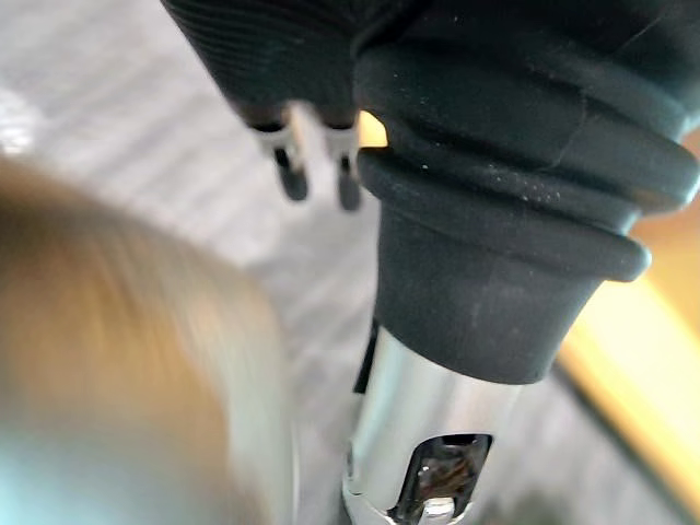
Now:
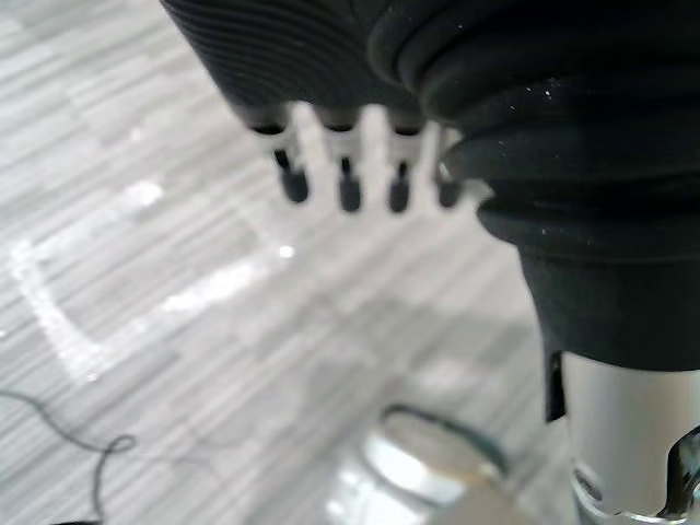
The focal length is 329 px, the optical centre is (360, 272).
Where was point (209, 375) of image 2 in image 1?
out of view
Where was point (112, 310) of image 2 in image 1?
out of view
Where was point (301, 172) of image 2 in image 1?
on the gripper
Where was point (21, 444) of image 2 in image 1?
out of view
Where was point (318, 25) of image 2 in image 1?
on the gripper
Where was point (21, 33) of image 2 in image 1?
out of view
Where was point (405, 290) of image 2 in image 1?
[179, 171]
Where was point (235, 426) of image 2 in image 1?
out of view
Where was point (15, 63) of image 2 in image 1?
out of view
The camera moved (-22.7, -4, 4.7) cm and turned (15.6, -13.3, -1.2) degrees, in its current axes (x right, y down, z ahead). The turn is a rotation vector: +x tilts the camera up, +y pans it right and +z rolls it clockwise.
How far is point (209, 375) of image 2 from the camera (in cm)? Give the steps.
Match in image 1: out of view, so can't triangulate
Depth by eye ≈ 49.8 cm
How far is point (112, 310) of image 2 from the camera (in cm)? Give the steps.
Match in image 1: out of view, so can't triangulate
Depth by eye ≈ 54.4 cm
